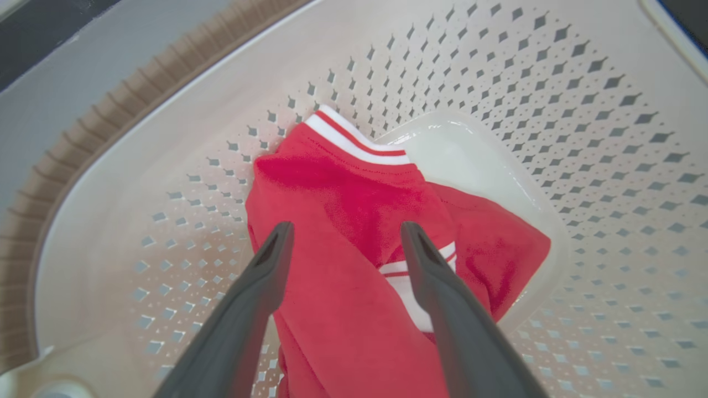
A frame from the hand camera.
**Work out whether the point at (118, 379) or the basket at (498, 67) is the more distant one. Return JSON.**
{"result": "basket at (498, 67)"}

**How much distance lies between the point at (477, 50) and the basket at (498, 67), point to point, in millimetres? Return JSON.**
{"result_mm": 19}

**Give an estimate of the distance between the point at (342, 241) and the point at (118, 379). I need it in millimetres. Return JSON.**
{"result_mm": 101}

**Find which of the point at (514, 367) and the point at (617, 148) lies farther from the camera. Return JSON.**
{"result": "point at (617, 148)"}

